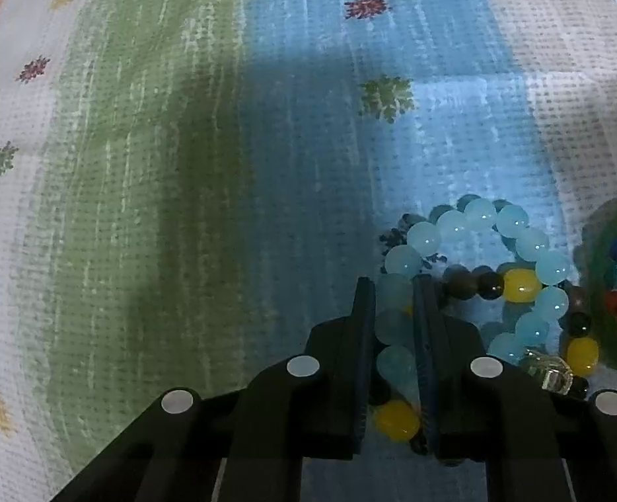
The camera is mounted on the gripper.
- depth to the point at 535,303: 11.9 cm.
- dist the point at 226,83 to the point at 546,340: 15.8 cm.
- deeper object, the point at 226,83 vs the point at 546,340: The point at 226,83.
